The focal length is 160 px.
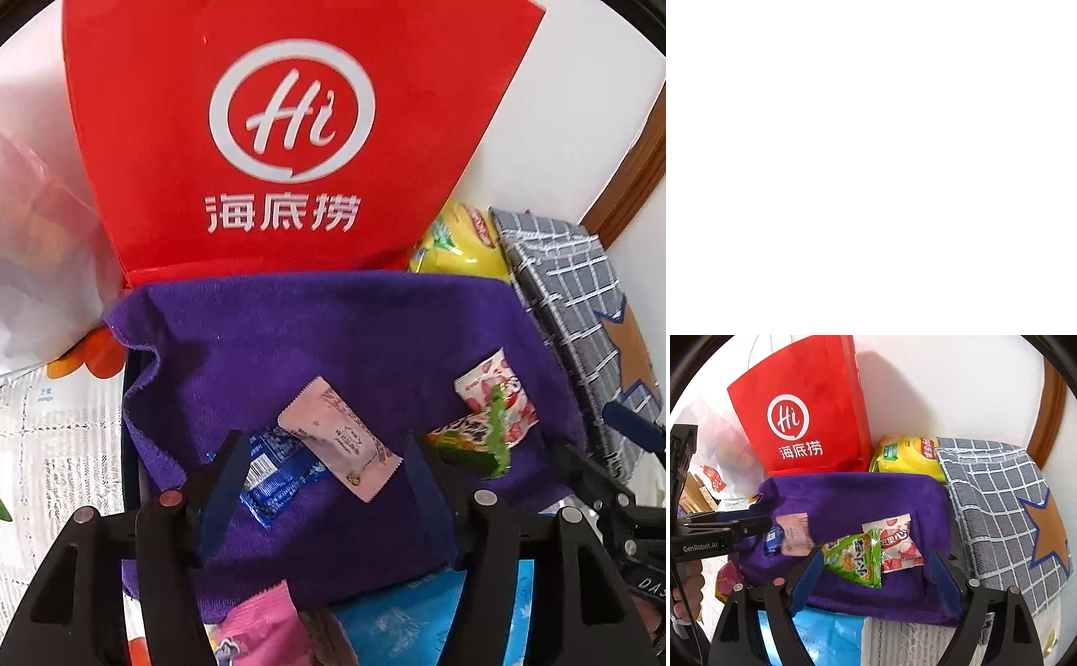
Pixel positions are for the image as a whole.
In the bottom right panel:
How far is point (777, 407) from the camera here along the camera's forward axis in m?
0.167

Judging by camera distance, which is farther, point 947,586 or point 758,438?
point 758,438

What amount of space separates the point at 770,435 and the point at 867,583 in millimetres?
281

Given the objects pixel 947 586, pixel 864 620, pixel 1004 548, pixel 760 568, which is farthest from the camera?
pixel 760 568

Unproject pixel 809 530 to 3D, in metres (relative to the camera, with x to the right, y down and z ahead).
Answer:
(-0.108, 0.036, 0.233)

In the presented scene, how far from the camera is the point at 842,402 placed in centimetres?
16.7

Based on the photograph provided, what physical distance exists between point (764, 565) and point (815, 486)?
0.170 meters

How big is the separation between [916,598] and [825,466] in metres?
0.245

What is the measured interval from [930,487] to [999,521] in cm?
12.3

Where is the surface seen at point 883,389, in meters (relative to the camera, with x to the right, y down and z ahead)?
(0.012, -0.227, 0.239)

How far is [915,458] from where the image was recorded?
0.262m

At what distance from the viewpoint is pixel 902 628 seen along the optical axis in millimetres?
141

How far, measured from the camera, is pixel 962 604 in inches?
2.30

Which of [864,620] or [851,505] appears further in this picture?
[851,505]

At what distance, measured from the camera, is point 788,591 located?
0.205 ft

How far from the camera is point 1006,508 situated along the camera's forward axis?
193 mm

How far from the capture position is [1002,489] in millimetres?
211
